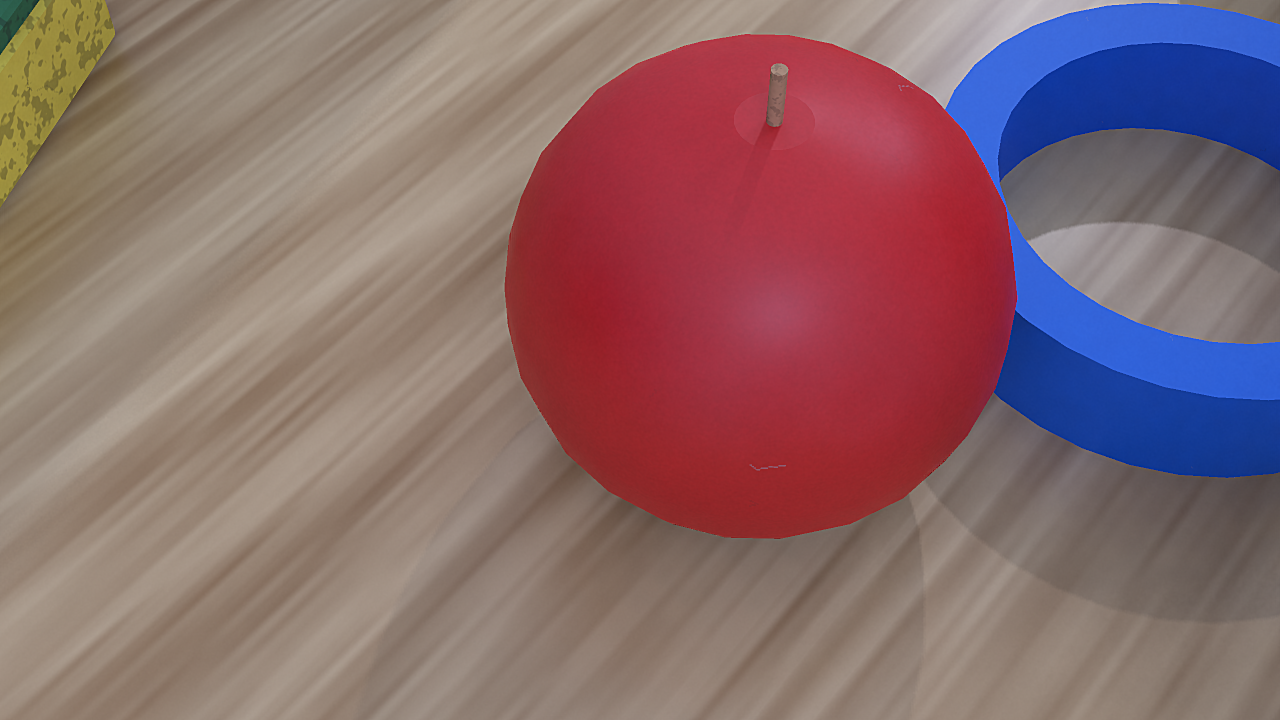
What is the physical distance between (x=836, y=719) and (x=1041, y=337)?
0.248ft

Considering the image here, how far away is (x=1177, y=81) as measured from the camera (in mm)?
342

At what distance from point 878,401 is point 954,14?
160 mm

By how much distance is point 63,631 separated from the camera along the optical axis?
0.920ft

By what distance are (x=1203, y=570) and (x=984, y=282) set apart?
0.252 ft

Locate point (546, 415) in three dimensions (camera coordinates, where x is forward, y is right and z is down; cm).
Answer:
(26.6, -1.5, 0.9)

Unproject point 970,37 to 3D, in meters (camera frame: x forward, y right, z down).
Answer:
(0.370, 0.073, -0.071)

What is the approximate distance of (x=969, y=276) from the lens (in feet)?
0.811

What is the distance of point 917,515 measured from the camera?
0.969 feet

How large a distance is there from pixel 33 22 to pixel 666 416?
171 millimetres

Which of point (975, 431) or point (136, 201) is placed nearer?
point (975, 431)

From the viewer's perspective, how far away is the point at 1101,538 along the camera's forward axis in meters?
0.293

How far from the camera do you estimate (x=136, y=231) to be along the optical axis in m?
0.334

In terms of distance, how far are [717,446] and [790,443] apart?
0.011 metres

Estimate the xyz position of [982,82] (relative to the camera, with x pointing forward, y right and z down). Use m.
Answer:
(0.327, 0.067, -0.054)

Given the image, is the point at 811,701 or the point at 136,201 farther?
the point at 136,201

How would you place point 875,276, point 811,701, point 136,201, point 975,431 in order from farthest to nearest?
point 136,201
point 975,431
point 811,701
point 875,276

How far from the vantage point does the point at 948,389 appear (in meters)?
0.249

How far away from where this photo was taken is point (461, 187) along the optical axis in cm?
34.2

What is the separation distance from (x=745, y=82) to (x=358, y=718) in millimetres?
119

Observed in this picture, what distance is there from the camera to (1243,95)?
1.114 ft

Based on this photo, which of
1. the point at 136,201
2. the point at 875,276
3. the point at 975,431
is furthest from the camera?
the point at 136,201
